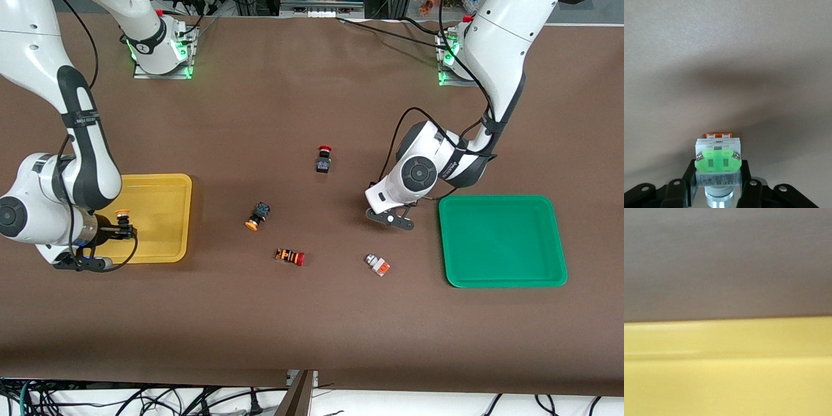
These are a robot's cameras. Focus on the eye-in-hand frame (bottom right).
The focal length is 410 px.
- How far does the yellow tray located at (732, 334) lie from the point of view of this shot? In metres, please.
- Estimated at 0.174 m.
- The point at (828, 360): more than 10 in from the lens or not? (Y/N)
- N.
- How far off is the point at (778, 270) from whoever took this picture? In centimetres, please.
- 19.6 cm, roughly.
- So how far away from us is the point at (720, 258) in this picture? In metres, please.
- It's about 0.199 m away.
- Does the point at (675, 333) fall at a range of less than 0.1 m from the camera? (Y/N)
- N.
